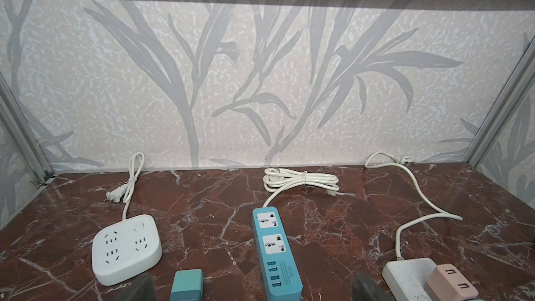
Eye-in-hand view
1. To stack the white power strip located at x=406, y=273 on top of the teal plug located at x=187, y=290, which way across the picture must the white power strip be moved, left or right?
1) left 2) right
1
2. If the gripper's shell got scuffed by the teal plug located at x=187, y=290, which side, left or right in the camera's view, would the scuff most likely be on?
1) right 2) left
2
3. With the camera held level facing north, which way from centre lies the white power strip, east or west?
1) west 2) east
2
